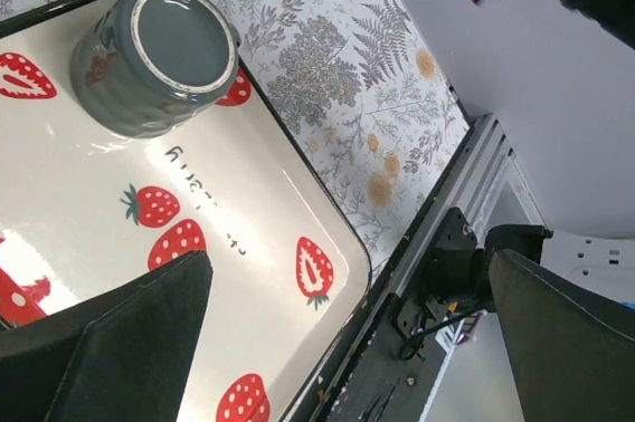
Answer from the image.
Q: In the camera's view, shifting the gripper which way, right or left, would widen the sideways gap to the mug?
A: right
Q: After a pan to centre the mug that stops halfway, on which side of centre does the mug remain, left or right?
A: left
